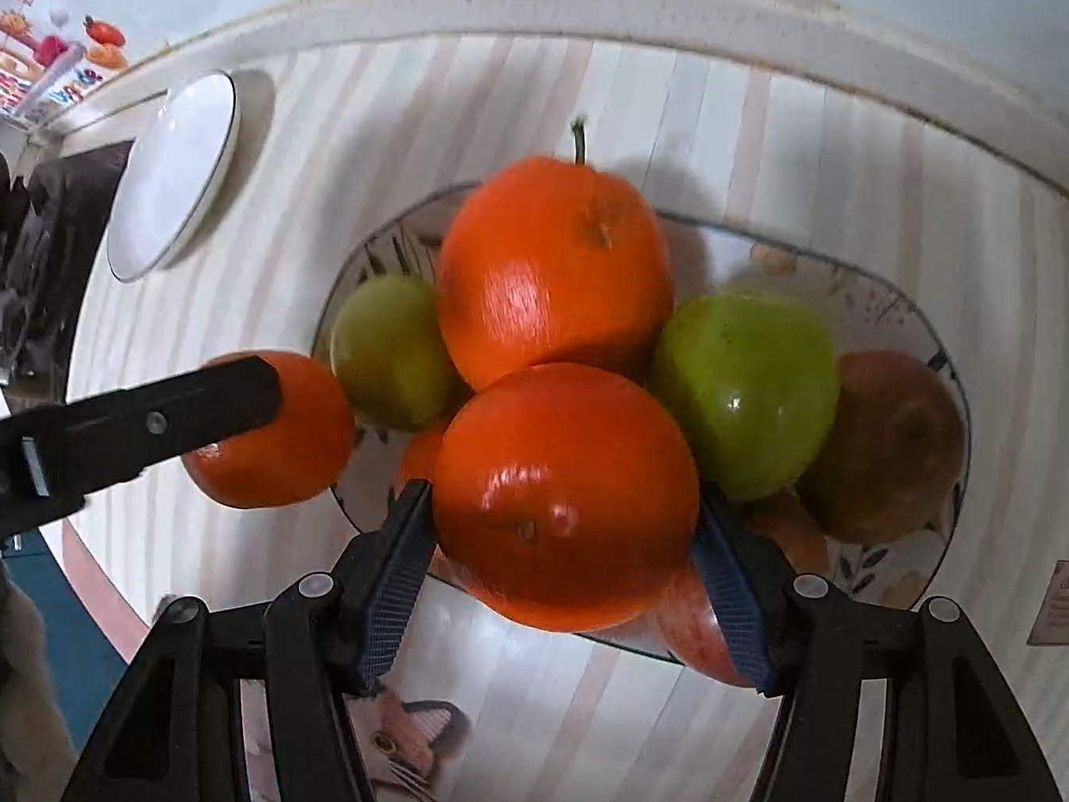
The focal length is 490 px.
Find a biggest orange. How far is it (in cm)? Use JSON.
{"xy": [553, 267], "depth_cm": 12.5}
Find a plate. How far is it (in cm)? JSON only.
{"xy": [176, 167], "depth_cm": 27.9}
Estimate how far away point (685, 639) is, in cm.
11.9
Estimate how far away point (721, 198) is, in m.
0.198
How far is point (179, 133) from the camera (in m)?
0.281
